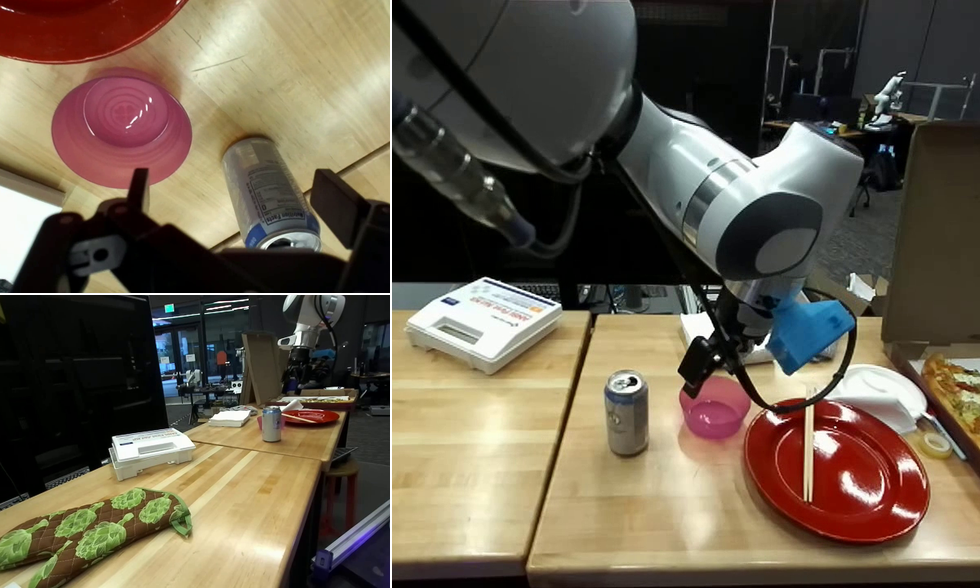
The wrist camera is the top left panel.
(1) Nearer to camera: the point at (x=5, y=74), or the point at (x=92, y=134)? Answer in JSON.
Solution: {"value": "point at (x=5, y=74)"}
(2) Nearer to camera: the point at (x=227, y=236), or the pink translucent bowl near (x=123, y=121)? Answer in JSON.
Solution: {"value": "pink translucent bowl near (x=123, y=121)"}
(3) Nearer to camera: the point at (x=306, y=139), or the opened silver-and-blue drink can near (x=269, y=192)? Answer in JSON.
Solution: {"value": "opened silver-and-blue drink can near (x=269, y=192)"}
